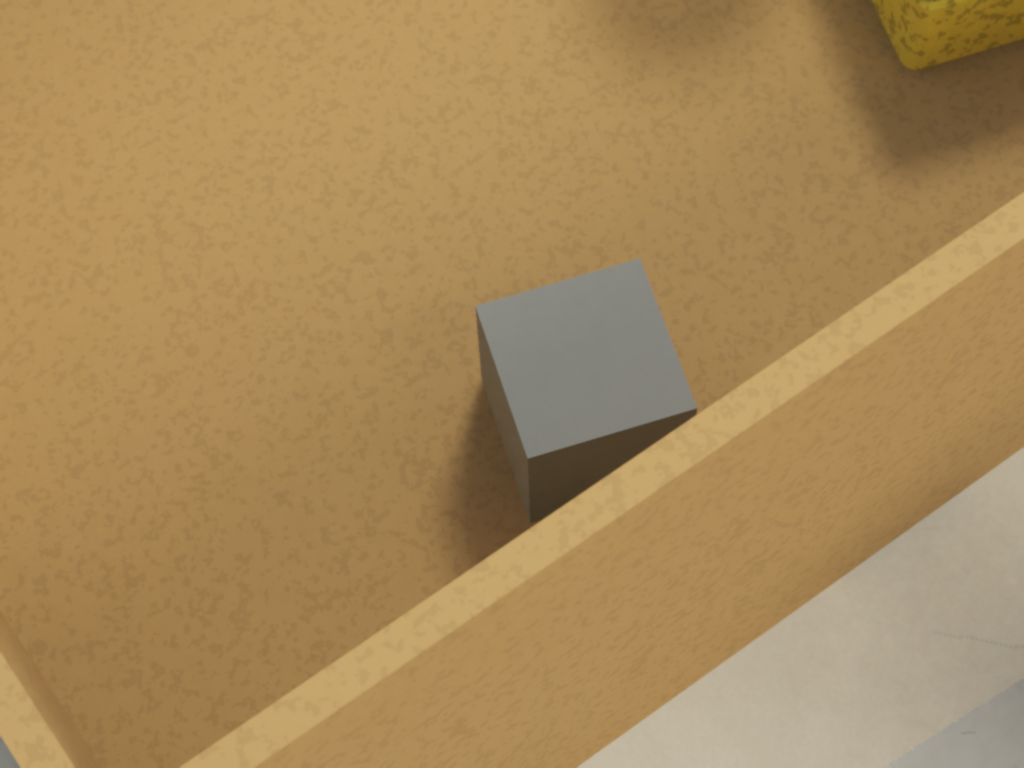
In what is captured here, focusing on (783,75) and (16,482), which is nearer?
(16,482)

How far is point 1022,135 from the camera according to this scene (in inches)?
17.82

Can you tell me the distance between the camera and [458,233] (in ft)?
1.46

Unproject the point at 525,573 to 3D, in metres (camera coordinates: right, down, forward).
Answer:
(0.002, 0.026, 0.291)

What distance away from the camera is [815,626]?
412 millimetres

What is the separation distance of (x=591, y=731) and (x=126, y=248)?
14.4cm

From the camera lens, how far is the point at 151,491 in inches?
16.67

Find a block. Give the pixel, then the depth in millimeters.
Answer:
(579, 380), 396 millimeters

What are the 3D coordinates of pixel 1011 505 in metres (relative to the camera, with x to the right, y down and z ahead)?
(0.098, 0.024, 0.421)

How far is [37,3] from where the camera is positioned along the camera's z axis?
1.549ft

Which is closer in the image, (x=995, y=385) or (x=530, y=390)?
(x=995, y=385)

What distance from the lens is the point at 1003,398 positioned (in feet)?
1.25

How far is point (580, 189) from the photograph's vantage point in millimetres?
450

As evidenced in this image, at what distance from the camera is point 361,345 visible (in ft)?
1.43

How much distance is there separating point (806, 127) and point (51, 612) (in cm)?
18.4

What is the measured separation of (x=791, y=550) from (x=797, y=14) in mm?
145

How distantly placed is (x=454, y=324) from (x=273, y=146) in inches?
2.26

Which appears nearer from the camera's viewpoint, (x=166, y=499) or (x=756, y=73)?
(x=166, y=499)
